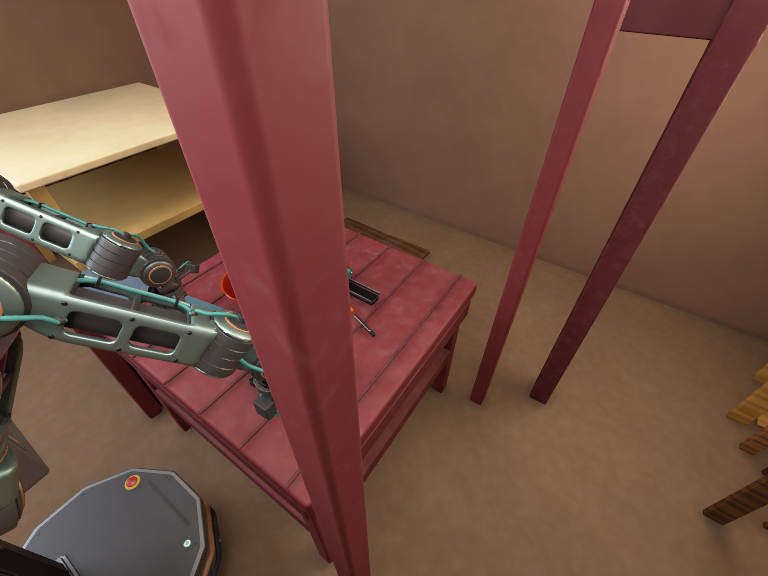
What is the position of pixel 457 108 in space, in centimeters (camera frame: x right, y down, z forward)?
(45.9, -112.0, 232.0)

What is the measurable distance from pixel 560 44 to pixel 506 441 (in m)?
1.926

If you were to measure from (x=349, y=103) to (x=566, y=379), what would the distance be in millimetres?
2349

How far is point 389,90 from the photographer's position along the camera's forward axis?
99.05 inches

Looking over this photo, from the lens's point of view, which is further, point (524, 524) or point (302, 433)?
point (524, 524)

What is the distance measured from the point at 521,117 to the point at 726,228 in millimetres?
1189

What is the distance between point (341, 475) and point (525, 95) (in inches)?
88.39

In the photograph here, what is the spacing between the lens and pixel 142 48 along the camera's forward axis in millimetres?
2551

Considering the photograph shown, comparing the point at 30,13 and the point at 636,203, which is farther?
the point at 30,13

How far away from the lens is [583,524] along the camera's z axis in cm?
140.3

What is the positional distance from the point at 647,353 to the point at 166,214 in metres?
2.771

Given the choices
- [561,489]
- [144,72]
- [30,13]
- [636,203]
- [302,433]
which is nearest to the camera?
[302,433]

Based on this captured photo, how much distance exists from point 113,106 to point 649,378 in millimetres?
3321

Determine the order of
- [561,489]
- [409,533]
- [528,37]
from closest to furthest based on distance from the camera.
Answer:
[409,533]
[561,489]
[528,37]

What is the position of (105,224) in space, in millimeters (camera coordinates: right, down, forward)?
(-1534, -350, 2048)

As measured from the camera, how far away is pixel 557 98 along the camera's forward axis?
1983 millimetres

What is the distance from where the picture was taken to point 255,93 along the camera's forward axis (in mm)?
141

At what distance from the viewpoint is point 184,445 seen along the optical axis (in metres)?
1.609

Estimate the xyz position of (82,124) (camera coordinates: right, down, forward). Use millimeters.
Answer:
(-1599, -867, 1972)

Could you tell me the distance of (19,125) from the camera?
76.89 inches

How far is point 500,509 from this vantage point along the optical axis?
1.438 metres

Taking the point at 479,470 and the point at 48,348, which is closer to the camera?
the point at 479,470

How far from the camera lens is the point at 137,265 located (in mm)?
749
